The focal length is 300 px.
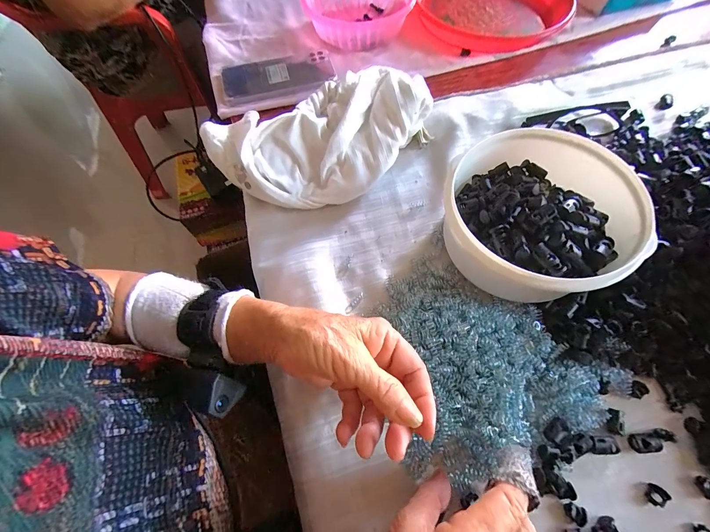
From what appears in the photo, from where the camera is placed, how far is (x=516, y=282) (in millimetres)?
249

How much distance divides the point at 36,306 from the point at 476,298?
0.35 metres

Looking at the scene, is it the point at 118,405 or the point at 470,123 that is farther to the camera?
the point at 470,123

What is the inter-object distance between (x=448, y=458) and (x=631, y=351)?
7.25 inches

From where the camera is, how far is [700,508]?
0.771 ft

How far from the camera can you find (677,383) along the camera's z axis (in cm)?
26.5

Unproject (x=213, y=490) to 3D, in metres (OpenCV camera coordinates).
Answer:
(-0.120, 0.192, 0.259)

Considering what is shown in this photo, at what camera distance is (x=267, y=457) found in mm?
332

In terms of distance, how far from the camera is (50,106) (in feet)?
3.73

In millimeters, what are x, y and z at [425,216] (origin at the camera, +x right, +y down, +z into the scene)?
(81, -57, 352)

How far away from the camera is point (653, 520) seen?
232 millimetres

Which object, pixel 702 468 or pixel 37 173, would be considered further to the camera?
pixel 37 173

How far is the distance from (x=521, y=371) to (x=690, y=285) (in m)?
0.17

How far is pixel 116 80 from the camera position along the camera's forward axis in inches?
27.94

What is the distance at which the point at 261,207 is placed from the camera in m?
0.36

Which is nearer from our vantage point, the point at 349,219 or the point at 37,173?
the point at 349,219

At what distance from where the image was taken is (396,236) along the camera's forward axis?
1.126 ft

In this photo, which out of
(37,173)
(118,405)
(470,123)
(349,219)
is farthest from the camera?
(37,173)

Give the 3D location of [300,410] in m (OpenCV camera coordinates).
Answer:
(-0.049, 0.129, 0.271)

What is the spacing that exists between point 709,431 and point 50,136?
1.86m

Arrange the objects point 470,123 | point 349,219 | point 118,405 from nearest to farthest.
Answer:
point 118,405 < point 349,219 < point 470,123

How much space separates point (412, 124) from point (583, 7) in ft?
1.46

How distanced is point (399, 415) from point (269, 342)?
101 mm
